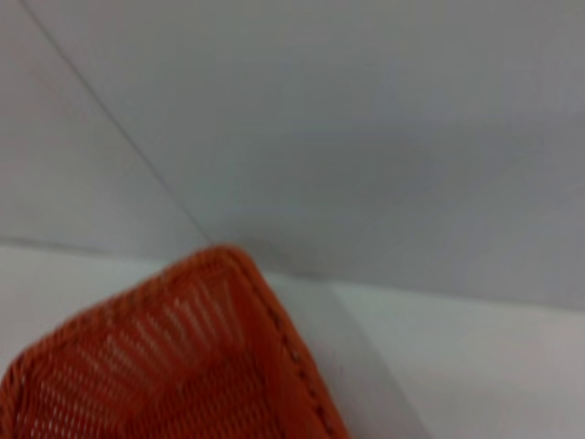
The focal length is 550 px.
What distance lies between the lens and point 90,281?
0.607 metres

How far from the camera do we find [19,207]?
601mm

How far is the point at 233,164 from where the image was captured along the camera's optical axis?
15.34 inches

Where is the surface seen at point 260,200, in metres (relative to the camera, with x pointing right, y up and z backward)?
(-0.029, 0.015, -0.416)

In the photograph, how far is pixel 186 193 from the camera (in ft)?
1.479

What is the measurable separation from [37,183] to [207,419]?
0.907 feet

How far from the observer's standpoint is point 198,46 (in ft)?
1.021

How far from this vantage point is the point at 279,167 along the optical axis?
1.223 feet

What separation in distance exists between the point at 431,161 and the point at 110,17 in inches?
7.89

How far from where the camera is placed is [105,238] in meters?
0.590

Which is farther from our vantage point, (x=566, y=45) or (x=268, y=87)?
(x=268, y=87)

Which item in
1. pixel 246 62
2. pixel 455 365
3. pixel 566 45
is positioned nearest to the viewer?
pixel 566 45

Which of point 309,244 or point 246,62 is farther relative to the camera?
point 309,244

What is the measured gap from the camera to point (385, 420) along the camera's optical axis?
395 mm

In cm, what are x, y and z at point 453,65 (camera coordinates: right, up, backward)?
(7.2, 7.2, -25.9)

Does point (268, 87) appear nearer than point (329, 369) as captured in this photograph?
Yes

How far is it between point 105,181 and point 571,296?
1.236 ft

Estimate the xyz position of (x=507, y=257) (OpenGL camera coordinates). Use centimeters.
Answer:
(13.6, -2.4, -36.3)

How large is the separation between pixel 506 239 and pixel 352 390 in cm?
16.3

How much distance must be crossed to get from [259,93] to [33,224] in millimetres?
419

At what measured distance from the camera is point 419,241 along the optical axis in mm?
386

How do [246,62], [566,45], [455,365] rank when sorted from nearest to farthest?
[566,45]
[246,62]
[455,365]

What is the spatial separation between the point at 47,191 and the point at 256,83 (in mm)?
319
